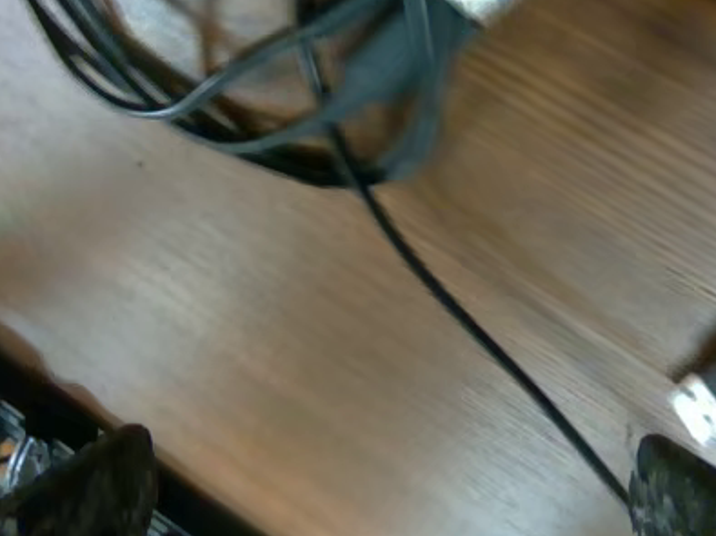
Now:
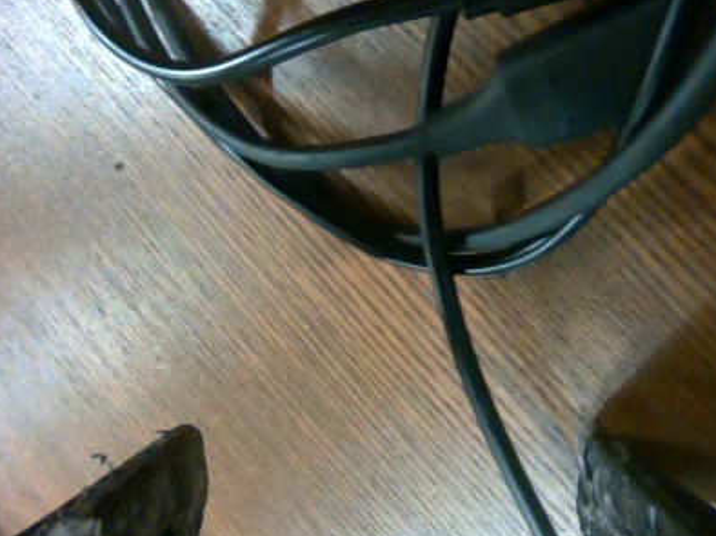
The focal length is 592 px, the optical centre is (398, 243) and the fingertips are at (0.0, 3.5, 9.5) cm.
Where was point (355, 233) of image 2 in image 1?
[307, 177]
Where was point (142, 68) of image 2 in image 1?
[144, 116]
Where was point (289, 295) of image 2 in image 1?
[279, 219]
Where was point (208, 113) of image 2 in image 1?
[200, 134]
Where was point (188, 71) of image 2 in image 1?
[173, 107]
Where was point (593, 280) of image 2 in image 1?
[460, 166]
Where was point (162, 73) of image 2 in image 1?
[157, 114]
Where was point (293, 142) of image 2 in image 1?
[256, 129]
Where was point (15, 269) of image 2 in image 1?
[94, 257]
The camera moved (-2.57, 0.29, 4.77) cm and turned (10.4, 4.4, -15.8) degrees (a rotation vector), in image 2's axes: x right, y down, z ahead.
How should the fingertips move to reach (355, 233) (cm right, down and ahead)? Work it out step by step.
Match in image 1: (307, 177)
Lens distortion: small
Without the rotation = (307, 177) rotated by (-10.4, -4.4, 15.8) degrees = (268, 255)
Disparity in x = 268 - 355 = -87 px
Pixels from centre = 268 - 398 = -130 px
Depth = (focal length * move right - pixels from centre * move ahead) / disparity = (592 * (-2.57) - (-130) * 4.77) / (-87) = (-1521.44 - (-620.1)) / (-87) = -901.34 / (-87) = 10.4 cm
Right of the camera = (x - centre x) * depth / focal length = (355 - 398) * 10.4 / 592 = -0.8 cm
Down from the camera = (y - centre y) * depth / focal length = (233 - 243) * 10.4 / 592 = -0.2 cm
From the fingertips = (right, down, depth) - fingertips = (-0.8, -0.2, 10.4) - (0.0, 3.5, 9.5) = (-0.8, -3.7, 0.9) cm
Would closing now pinch that exact spot? no
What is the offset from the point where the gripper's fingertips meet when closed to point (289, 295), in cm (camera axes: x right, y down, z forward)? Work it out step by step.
Match in image 1: (279, 219)
Lens distortion: small
Without the rotation = (279, 219) rotated by (-10.4, -4.4, 15.8) degrees = (227, 287)
Disparity in x = 227 - 289 = -62 px
Pixels from centre = 227 - 398 = -171 px
Depth = (focal length * move right - pixels from centre * move ahead) / disparity = (592 * (-2.57) - (-171) * 4.77) / (-62) = (-1521.44 - (-815.67)) / (-62) = -705.77 / (-62) = 11.4 cm
Right of the camera = (x - centre x) * depth / focal length = (289 - 398) * 11.4 / 592 = -2.1 cm
Down from the camera = (y - centre y) * depth / focal length = (295 - 243) * 11.4 / 592 = 1.0 cm
From the fingertips = (right, down, depth) - fingertips = (-2.1, 1.0, 11.4) - (0.0, 3.5, 9.5) = (-2.1, -2.5, 1.9) cm
Would closing now pinch that exact spot? no
